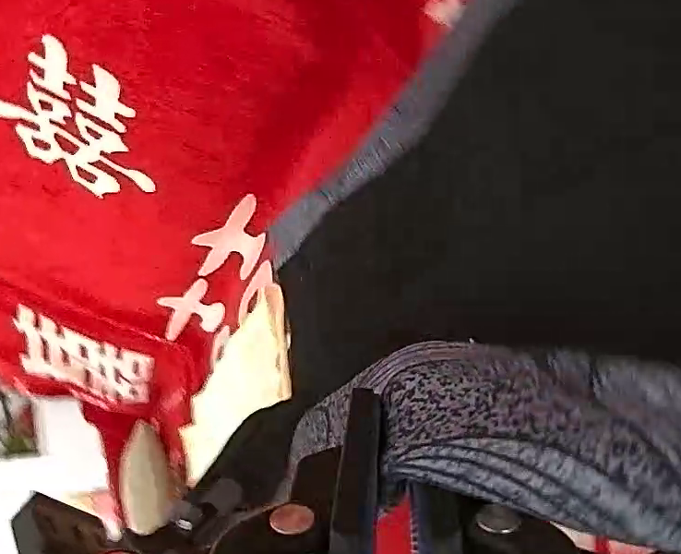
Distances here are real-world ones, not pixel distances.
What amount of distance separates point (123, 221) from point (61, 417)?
275.5 centimetres

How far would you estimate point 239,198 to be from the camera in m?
0.564

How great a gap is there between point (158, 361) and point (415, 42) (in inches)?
32.97

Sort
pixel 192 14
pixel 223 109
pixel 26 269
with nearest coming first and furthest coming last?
1. pixel 192 14
2. pixel 223 109
3. pixel 26 269

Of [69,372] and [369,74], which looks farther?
[69,372]

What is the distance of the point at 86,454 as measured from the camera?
9.277ft

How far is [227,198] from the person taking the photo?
22.04 inches

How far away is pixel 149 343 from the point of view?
959 millimetres

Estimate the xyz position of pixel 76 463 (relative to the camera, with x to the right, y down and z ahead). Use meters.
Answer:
(-1.486, 1.038, 2.790)

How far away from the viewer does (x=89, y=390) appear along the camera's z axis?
128.5 cm

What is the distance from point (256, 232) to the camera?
0.619 meters

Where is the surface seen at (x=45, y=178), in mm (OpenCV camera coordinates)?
(-332, -106, 565)

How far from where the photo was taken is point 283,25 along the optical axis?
36.3 centimetres

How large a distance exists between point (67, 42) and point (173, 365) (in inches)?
28.85

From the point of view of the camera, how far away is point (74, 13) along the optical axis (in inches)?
14.77

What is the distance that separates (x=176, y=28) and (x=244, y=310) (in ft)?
1.139

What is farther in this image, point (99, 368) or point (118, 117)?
point (99, 368)
